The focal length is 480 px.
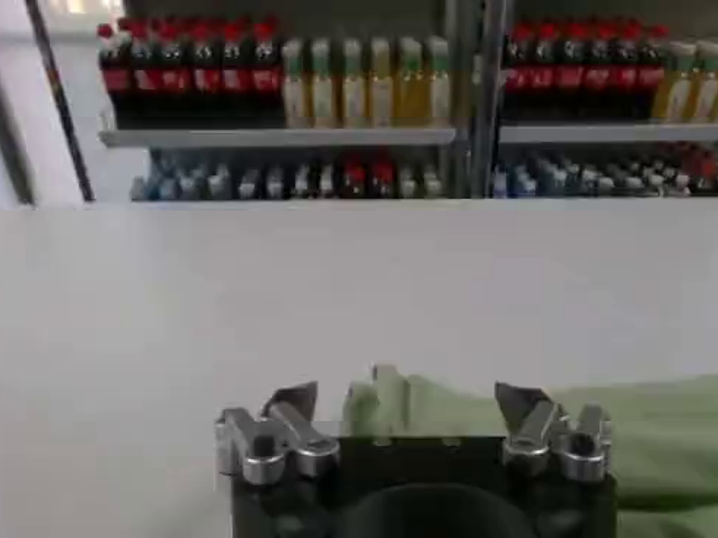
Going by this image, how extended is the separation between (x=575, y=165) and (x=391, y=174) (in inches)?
21.34

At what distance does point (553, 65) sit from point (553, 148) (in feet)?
1.085

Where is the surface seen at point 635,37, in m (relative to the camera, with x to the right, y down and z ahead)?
(0.692, -0.580, 1.178)

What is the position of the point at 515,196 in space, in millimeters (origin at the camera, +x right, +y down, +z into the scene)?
(439, -203, 1338)

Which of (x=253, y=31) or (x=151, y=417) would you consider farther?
(x=253, y=31)

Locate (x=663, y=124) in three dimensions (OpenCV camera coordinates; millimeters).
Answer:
(797, -378, 1229)

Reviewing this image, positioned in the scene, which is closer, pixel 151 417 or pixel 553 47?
pixel 151 417

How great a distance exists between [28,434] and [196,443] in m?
0.098

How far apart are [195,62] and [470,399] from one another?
1140 mm

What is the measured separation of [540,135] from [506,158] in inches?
9.24

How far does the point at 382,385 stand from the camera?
0.293 m

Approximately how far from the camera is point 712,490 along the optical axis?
9.40 inches

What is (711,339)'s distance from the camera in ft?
1.106

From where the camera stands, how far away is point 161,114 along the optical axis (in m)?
1.231

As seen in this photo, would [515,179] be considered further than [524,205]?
Yes

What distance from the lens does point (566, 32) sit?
1187 mm

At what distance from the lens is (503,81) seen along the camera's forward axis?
1.087 m

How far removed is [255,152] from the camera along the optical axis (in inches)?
57.80

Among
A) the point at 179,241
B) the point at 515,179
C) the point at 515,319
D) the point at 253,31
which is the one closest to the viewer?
the point at 515,319

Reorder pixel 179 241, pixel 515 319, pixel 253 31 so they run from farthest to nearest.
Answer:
pixel 253 31, pixel 179 241, pixel 515 319

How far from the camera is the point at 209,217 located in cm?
54.5

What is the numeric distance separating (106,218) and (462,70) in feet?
2.969

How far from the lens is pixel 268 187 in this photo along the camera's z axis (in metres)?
1.311
